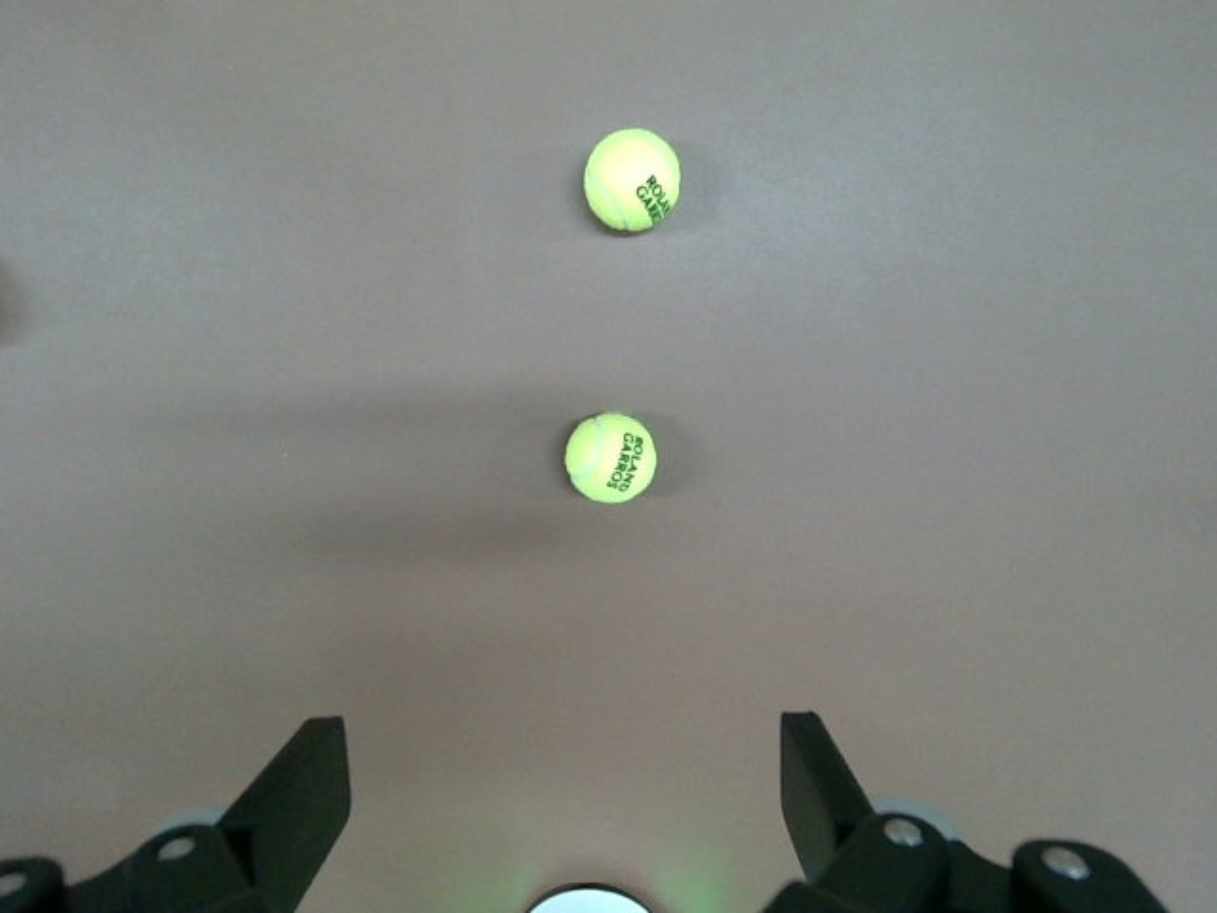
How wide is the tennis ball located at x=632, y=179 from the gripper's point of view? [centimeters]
About 6.6 centimetres across.

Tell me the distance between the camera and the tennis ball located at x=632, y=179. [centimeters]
About 49.8 centimetres.

